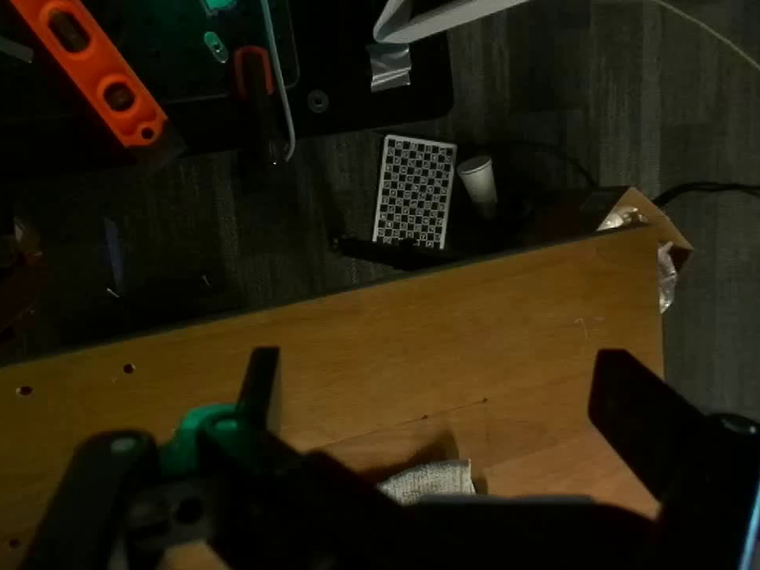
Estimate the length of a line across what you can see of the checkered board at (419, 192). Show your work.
Actual size ~ 19.5 cm
Edge pixels: (378, 187), (450, 196)
Size in pixels = sqrt((450 - 378)**2 + (196 - 187)**2) = 73 px
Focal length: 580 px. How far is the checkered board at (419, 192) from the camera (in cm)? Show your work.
Distance from the camera = focal length * actual size / size in pixels = 580 * 19.5 / 73 = 154.9 cm
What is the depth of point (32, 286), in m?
1.116
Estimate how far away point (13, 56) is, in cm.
43.8
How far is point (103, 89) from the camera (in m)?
0.437
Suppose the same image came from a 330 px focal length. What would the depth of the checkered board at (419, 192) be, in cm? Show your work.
Distance from the camera = focal length * actual size / size in pixels = 330 * 19.5 / 73 = 88.2 cm
